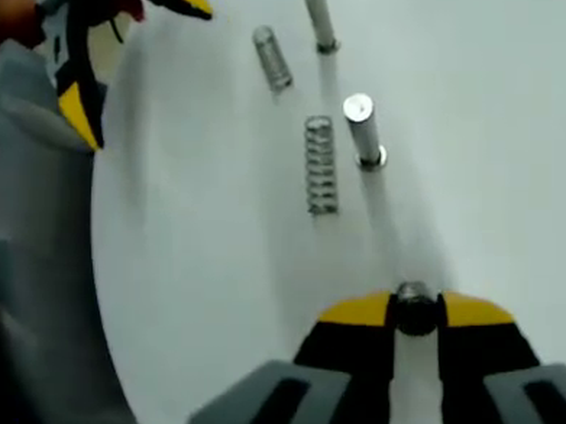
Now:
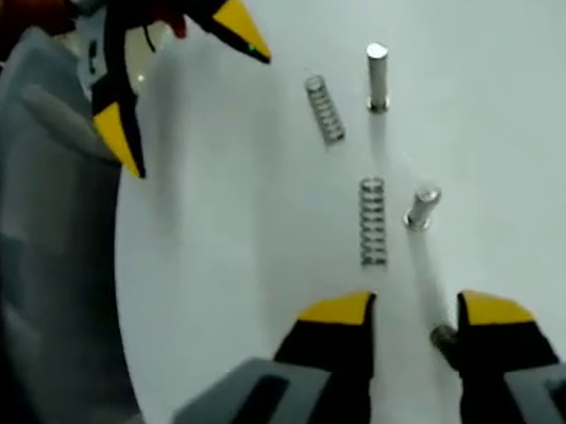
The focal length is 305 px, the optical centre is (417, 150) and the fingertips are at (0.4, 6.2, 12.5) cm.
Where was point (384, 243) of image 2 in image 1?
[334, 187]
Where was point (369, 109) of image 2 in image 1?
[318, 51]
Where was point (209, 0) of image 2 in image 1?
out of view
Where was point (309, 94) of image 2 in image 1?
[257, 48]
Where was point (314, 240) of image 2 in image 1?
[263, 193]
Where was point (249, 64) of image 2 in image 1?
[204, 32]
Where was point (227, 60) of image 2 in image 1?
[186, 34]
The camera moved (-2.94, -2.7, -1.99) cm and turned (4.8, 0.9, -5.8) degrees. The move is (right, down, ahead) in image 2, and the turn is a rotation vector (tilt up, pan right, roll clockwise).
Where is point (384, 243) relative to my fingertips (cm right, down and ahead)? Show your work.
Match in image 1: (334, 187)
Lens distortion: small
With the camera's turn undone = (334, 187) rotated by (-4.8, -0.9, 5.8) degrees = (323, 204)
Disparity in x = 323 - 384 = -61 px
Pixels from centre = 323 - 417 = -94 px
Depth = (focal length · move right - pixels from centre · move ahead) / disparity = (305 · (-2.94) - (-94) · (-1.99)) / (-61) = (-896.7 - 187.06) / (-61) = -1083.76 / (-61) = 17.8 cm
Right of the camera ≈ -2.0 cm
Down from the camera ≈ 5.6 cm
Offset = (right, down, depth) - fingertips = (-2.0, 5.6, 17.8) - (0.4, 6.2, 12.5) = (-2.4, -0.6, 5.3) cm
Between the fingers? no
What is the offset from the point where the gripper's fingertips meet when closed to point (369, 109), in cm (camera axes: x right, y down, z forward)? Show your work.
Match in image 1: (318, 51)
Lens distortion: too large to triangulate
Depth ≈ 21.7 cm
Right of the camera = (x - centre x) · depth / focal length = (369 - 417) · 21.7 / 305 = -3.4 cm
Down from the camera = (y - centre y) · depth / focal length = (109 - 150) · 21.7 / 305 = -2.9 cm
Offset = (right, down, depth) - fingertips = (-3.4, -2.9, 21.7) - (0.4, 6.2, 12.5) = (-3.8, -9.1, 9.2) cm
Between the fingers? no
